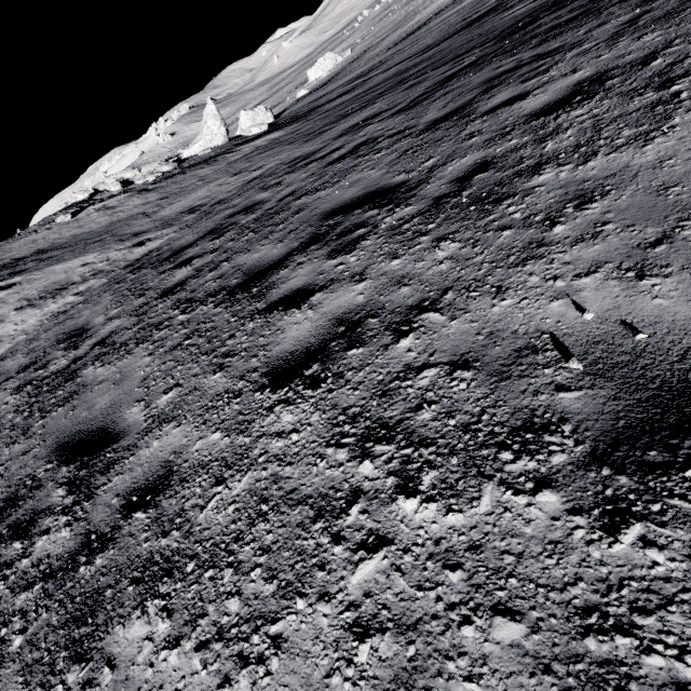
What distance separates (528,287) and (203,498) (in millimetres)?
2391

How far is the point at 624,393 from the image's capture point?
146 cm

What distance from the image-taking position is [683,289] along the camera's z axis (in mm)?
1655

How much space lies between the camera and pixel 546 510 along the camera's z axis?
4.28ft

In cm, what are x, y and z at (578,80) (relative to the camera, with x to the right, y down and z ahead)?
(276, -314, 410)

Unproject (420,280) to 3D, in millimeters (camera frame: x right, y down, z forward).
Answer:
(585, -509, 2693)

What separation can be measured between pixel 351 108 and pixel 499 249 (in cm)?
1236

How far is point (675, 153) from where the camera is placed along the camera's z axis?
7.77ft

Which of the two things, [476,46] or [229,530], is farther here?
[476,46]

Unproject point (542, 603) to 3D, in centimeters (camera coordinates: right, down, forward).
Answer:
(65, 85, 114)

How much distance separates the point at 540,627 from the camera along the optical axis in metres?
1.10

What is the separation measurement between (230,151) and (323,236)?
16.5 metres

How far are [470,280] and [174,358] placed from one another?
3.11 metres

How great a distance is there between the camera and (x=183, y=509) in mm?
2162

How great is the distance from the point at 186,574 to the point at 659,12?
8020mm

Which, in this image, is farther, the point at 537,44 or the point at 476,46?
the point at 476,46

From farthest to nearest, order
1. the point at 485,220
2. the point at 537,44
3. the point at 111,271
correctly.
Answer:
1. the point at 111,271
2. the point at 537,44
3. the point at 485,220

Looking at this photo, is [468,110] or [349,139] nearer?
[468,110]

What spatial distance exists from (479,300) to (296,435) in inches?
57.2

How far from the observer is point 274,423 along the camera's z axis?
231 cm

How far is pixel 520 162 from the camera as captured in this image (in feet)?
10.8

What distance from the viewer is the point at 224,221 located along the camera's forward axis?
7.62m

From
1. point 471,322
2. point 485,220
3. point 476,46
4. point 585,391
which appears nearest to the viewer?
point 585,391
